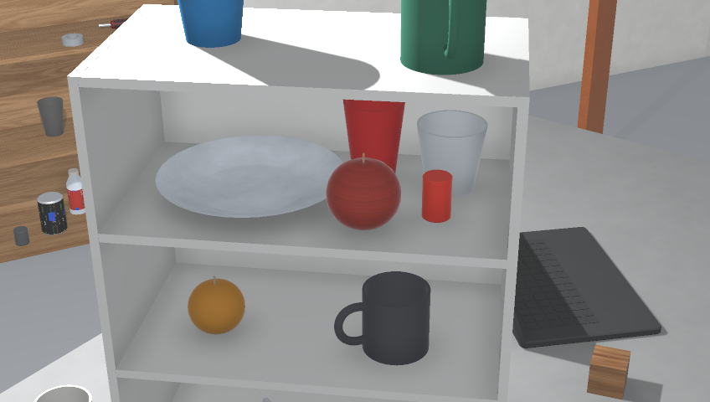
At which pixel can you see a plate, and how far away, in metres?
(248,176), 1.254 metres

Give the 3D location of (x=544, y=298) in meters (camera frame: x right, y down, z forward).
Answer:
(0.296, 0.152, 1.674)

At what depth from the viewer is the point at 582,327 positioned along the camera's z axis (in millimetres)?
1605

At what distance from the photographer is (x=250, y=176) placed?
125.4 centimetres

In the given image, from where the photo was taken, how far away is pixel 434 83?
3.410 ft

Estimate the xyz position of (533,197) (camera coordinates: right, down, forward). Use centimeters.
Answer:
(33.5, -0.7, 201.2)

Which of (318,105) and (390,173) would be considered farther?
(318,105)

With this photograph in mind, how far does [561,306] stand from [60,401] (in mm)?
760

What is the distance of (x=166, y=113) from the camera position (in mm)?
1335

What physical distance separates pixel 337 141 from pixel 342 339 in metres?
0.251

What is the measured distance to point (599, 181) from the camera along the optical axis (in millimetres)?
2071

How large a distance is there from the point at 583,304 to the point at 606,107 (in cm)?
252.4

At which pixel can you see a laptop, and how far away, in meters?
[573, 292], 1.688 meters

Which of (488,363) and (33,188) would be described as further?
(33,188)

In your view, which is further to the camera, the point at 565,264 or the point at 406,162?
the point at 565,264

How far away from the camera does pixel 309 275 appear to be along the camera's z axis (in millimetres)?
1402

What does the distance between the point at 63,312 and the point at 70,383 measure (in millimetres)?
1359

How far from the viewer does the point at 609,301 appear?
1.668m

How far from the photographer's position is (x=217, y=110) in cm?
132.4
